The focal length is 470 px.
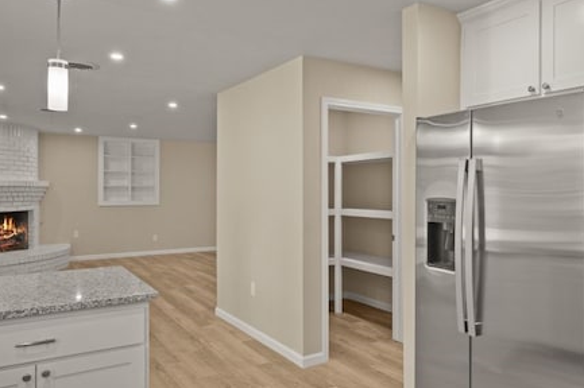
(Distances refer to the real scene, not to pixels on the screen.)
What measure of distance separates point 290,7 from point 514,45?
4.23ft

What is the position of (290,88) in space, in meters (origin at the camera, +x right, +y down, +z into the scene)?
(-0.01, -0.89, 3.89)

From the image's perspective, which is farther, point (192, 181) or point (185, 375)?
point (192, 181)

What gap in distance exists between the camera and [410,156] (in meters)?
2.78

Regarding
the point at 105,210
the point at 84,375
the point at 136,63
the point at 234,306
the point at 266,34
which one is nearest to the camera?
the point at 84,375

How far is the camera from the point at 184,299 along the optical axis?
5900 mm

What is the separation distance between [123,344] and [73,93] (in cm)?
408

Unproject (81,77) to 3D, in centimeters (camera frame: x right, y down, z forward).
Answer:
(-205, -114, 460)

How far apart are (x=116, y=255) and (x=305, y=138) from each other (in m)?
6.76

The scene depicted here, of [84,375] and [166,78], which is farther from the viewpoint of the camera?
[166,78]

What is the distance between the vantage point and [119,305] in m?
2.07

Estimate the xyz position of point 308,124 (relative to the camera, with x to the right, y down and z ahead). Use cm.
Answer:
(13, -56, 376)

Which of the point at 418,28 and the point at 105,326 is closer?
the point at 105,326

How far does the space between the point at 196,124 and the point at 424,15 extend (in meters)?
5.58

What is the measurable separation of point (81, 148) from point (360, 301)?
6.30 m

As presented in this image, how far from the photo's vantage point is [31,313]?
1.91 m

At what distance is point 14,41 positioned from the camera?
11.3 ft

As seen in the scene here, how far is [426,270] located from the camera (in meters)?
2.50

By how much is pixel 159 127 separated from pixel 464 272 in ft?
22.3

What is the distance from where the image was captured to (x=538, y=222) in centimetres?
200

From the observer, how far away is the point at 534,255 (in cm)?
201

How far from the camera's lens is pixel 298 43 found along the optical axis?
11.3ft

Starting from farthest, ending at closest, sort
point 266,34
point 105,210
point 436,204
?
point 105,210, point 266,34, point 436,204
